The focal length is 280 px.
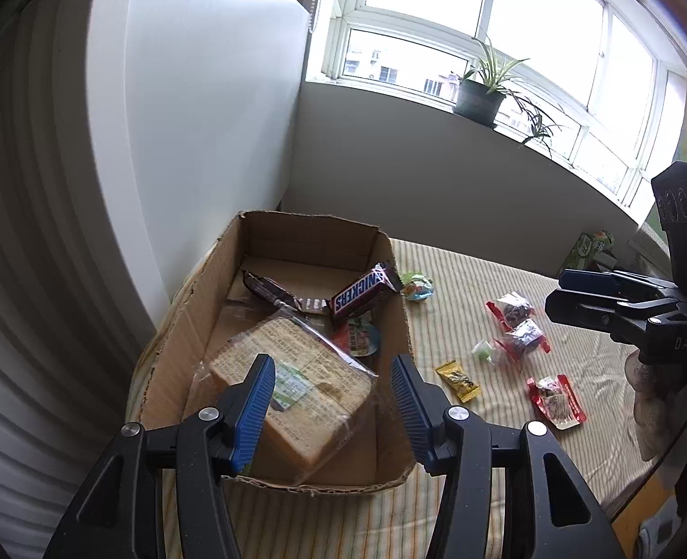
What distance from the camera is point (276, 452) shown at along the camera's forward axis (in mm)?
148

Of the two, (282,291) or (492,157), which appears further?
(492,157)

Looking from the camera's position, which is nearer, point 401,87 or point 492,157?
point 492,157

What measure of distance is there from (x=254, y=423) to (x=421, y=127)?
77.1cm

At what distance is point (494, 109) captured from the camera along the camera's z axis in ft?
1.964

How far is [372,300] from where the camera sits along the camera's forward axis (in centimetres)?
24.9

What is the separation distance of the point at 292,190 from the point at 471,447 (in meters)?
0.824

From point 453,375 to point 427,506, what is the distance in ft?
0.426

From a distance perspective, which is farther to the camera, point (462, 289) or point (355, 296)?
point (462, 289)

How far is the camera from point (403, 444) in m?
0.152

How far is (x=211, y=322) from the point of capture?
234mm

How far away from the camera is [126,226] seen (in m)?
0.145

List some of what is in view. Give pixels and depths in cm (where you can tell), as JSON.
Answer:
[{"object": "potted plant", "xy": [479, 96], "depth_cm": 57.6}, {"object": "cardboard box", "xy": [171, 349], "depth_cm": 16.2}, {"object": "wrapped bread loaf", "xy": [311, 386], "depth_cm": 18.0}, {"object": "green carton", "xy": [587, 250]}, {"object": "yellow candy", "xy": [458, 381], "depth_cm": 23.7}, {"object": "round green jelly cup", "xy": [418, 286], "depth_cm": 31.4}]

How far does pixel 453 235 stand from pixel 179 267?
2.707 feet

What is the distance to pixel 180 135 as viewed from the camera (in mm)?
194

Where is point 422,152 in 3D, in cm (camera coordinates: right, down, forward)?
(22.3, -35.3, 69.8)

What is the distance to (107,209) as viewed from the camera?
12.1cm

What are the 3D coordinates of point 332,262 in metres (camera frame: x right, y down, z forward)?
(-0.013, -0.020, 0.330)
